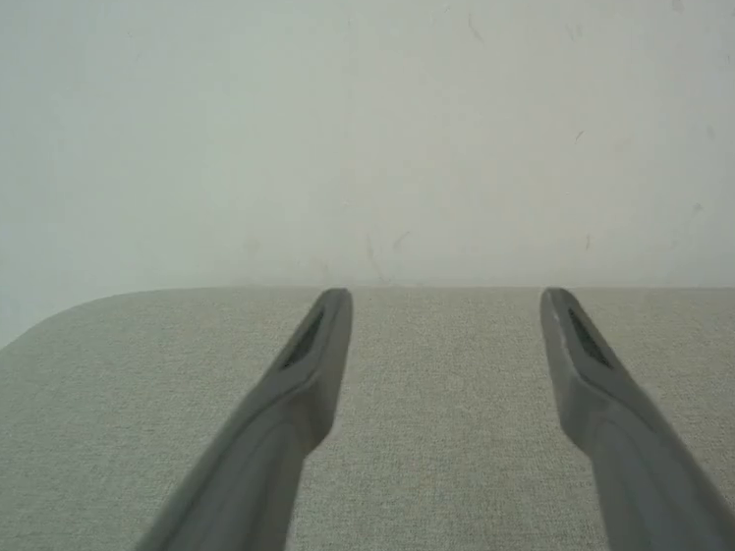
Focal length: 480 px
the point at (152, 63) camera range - 54.0 cm
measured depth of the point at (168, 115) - 56.4 cm
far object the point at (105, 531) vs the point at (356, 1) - the point at (356, 1)
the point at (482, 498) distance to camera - 23.4 cm
